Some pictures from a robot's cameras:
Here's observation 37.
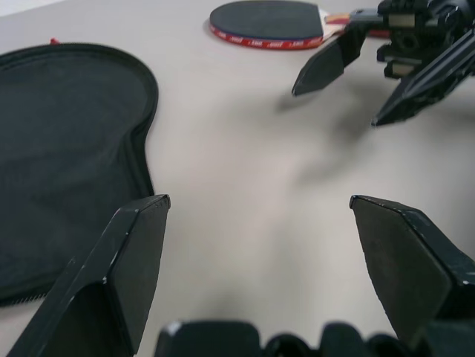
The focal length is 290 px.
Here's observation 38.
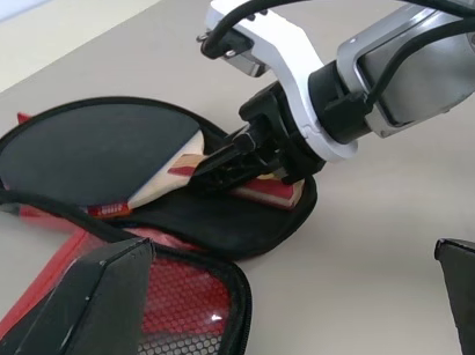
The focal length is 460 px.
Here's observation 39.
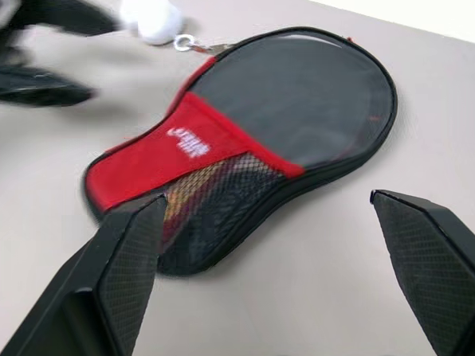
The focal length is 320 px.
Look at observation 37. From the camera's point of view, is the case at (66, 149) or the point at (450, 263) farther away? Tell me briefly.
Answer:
The case at (66, 149) sits farther back.
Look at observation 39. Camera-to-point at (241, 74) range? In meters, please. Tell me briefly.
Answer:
Close to 0.304 meters.
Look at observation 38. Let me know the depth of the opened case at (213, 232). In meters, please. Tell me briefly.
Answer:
Around 0.285 meters.
